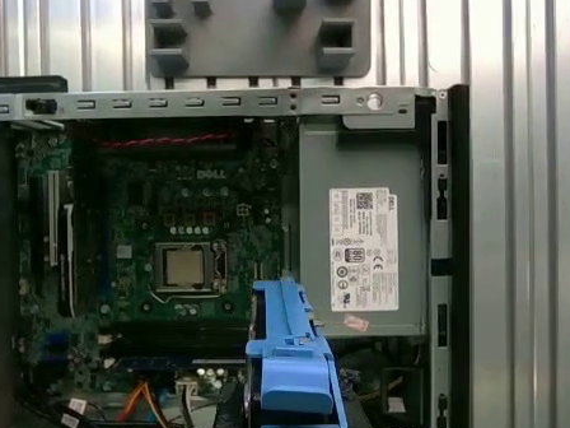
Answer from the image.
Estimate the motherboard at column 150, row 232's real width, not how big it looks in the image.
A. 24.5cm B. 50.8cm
A
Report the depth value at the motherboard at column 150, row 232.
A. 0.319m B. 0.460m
B
